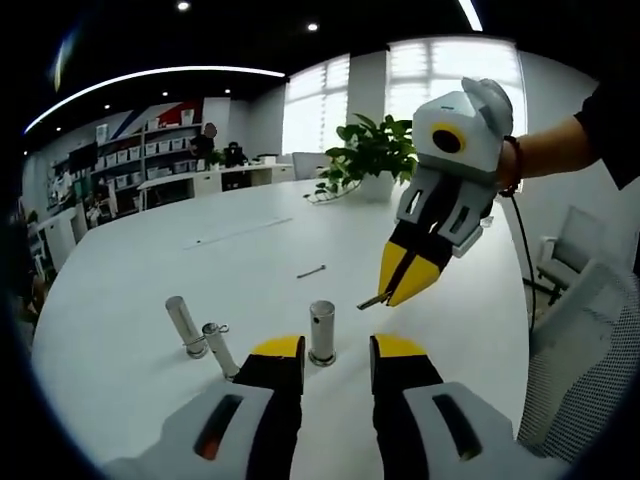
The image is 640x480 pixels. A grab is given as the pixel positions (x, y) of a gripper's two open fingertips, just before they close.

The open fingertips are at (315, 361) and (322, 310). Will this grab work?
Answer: Yes

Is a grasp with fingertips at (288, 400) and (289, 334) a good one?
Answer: No

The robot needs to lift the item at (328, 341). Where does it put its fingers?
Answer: [[292, 332], [351, 331]]

